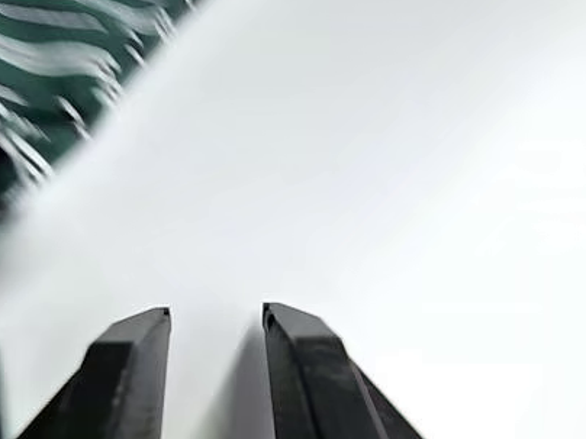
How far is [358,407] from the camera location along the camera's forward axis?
0.208ft

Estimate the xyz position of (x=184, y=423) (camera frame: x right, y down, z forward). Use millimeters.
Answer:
(-26, 49, 99)

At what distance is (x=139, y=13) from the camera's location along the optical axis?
0.21 m

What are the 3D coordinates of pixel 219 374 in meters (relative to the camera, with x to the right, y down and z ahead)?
(-0.018, 0.039, 0.107)

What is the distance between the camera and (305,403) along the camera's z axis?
6.4 cm

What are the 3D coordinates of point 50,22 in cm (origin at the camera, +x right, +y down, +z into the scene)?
(-11.1, -9.0, 19.8)

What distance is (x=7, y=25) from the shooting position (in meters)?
0.19

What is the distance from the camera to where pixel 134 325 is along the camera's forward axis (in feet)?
0.26

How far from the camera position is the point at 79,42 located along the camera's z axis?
0.636ft

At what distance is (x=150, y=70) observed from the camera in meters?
0.19

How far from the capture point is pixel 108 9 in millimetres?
211

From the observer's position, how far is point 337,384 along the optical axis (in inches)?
2.60
